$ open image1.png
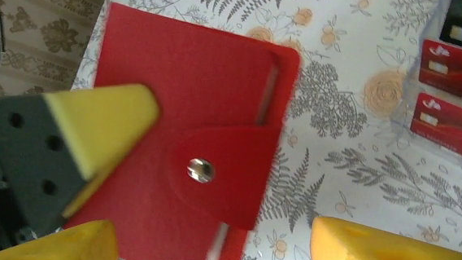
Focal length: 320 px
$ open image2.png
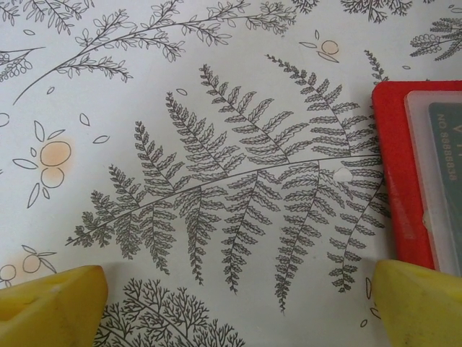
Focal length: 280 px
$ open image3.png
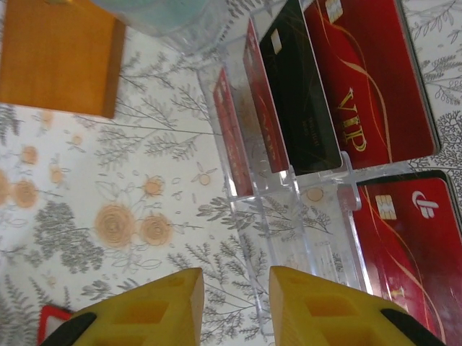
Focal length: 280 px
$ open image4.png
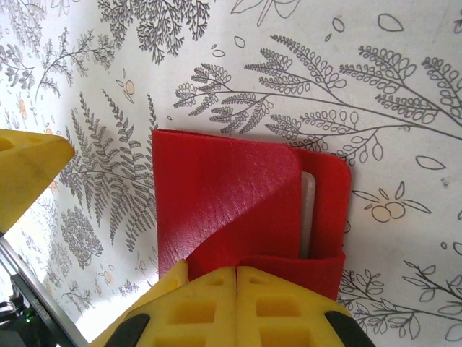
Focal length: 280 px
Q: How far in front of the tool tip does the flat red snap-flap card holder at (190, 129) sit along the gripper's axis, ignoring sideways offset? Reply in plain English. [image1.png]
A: About 46 mm, forward only.
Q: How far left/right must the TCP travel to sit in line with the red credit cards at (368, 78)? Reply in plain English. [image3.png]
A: 57 mm to the right, more or less.
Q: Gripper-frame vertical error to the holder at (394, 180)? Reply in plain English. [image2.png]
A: Shift 25 mm up to line up.
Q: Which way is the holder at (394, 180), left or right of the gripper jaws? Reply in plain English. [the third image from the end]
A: It's right for the holder at (394, 180).
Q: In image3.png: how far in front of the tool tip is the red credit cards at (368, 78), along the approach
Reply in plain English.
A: 55 mm in the pointing direction.
